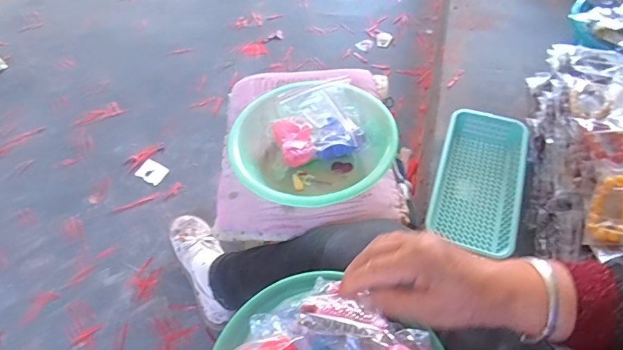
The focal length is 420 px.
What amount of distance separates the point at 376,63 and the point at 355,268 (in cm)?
93.3

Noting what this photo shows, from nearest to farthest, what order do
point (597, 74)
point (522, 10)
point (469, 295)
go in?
point (469, 295)
point (597, 74)
point (522, 10)

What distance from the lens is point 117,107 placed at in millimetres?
1125

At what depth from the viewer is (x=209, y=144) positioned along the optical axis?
1043 millimetres

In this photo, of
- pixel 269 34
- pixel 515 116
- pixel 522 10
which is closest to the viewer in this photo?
pixel 515 116

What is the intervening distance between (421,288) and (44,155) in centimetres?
104.7

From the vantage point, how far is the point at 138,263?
2.848 feet

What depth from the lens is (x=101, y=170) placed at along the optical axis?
1002 millimetres

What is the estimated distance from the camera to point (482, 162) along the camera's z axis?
0.75m

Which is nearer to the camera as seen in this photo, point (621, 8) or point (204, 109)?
point (621, 8)

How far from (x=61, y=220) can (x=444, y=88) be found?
0.89 metres

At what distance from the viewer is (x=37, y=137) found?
1069 mm

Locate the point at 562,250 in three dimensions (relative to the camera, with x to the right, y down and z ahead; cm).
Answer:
(34.5, 10.3, 57.3)

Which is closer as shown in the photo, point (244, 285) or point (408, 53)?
point (244, 285)

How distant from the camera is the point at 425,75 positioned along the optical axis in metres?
1.16

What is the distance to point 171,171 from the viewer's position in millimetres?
1004

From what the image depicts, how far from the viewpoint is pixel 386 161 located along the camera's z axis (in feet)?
1.93

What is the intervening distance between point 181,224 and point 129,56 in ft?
2.16

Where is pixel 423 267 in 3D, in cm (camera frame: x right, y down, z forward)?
(8.3, 6.8, 30.9)

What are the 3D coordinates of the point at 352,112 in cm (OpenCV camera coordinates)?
(6.5, -9.9, 66.0)

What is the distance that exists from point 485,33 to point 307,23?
55.8 centimetres

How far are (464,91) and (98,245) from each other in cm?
83.0

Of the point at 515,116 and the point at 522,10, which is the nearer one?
the point at 515,116
